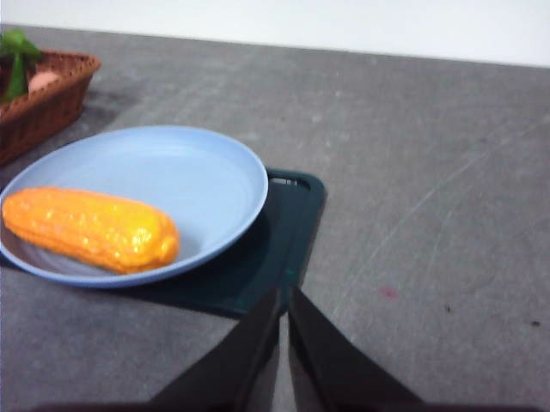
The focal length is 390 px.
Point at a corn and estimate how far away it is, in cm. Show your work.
Position in the image: (121, 235)
Opposite edges: (80, 260), (101, 194)
Size in the image = √((101 - 80)² + (260 - 194)²) = 69 px
Actual size ≈ 4.4 cm
Depth = focal length · actual size / size in the image = 390 · 4.4 / 69 = 24.9 cm
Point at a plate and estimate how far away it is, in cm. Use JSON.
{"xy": [201, 176], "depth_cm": 35.5}
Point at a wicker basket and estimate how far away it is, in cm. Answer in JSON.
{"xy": [37, 115], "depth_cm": 38.0}
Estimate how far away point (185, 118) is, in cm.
46.8
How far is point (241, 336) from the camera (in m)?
0.09
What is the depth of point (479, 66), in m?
0.63
